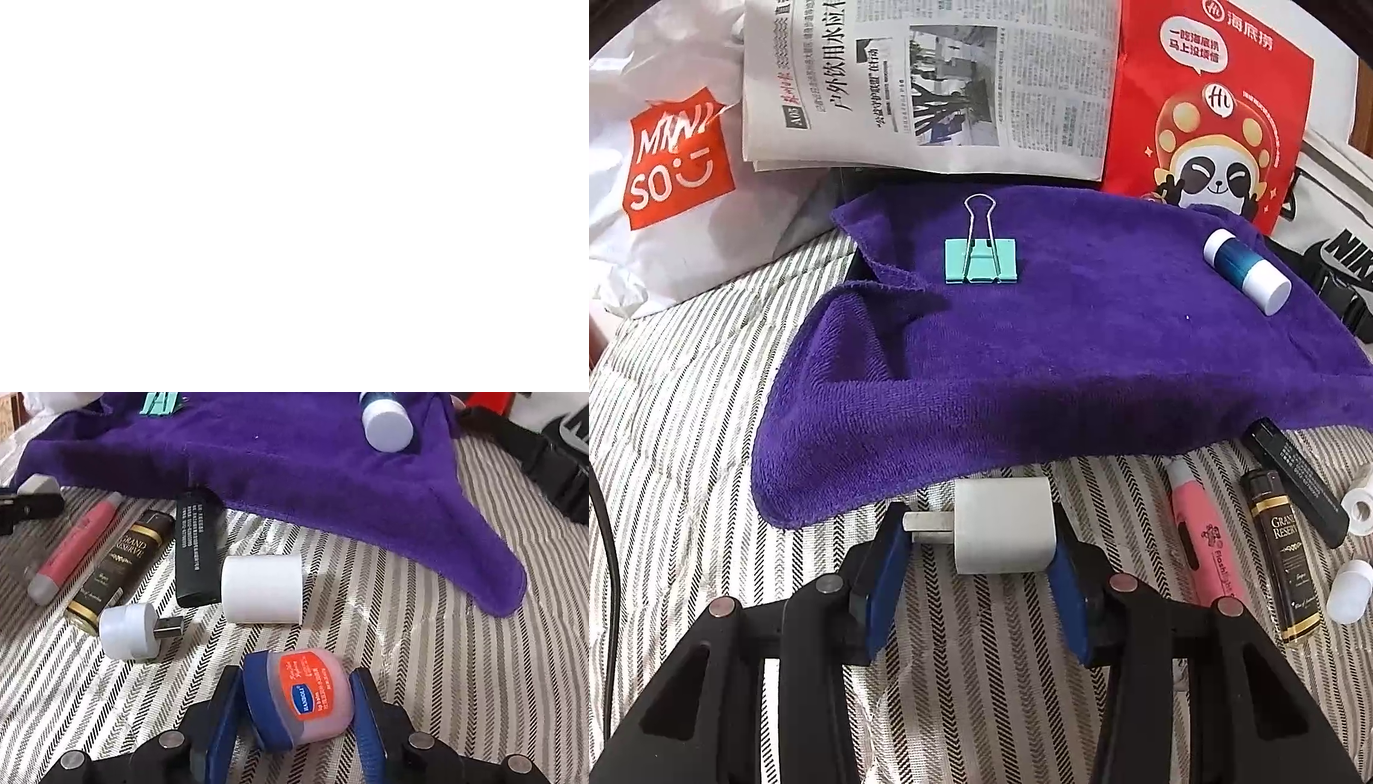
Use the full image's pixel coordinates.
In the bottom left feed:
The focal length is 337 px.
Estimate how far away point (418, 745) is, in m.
0.07
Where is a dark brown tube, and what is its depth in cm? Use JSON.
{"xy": [123, 564], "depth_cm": 15.3}
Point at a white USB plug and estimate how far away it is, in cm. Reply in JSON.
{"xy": [131, 629], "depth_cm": 11.8}
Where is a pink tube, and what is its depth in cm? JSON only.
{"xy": [77, 548], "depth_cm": 16.2}
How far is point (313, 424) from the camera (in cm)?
25.9
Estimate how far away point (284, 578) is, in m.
0.13
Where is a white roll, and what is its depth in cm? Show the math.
Position in the image: (262, 588)
Opposite edges: (221, 590), (303, 590)
Apparent size = 303 − 221 = 82 px
Physical size ≈ 3.1 cm
Depth = focal length × physical size / apparent size = 337 × 3.1 / 82 = 12.7 cm
